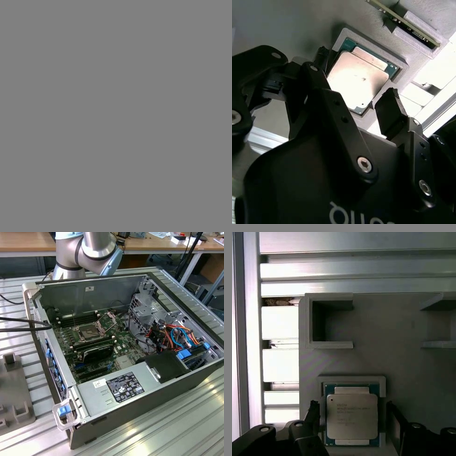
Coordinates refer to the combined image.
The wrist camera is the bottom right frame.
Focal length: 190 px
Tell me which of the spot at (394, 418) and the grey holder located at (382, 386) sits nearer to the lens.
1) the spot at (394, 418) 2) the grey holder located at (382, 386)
1) the spot at (394, 418)
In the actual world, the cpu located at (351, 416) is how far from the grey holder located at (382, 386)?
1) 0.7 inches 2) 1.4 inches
2) 1.4 inches
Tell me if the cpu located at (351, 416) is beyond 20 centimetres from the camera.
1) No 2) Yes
1) No
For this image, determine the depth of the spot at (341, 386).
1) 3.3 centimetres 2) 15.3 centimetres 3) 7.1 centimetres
2) 15.3 centimetres
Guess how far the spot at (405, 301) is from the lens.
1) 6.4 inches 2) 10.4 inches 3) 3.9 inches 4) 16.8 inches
1) 6.4 inches
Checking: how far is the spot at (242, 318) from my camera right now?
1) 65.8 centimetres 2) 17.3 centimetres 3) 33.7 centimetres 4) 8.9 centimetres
2) 17.3 centimetres
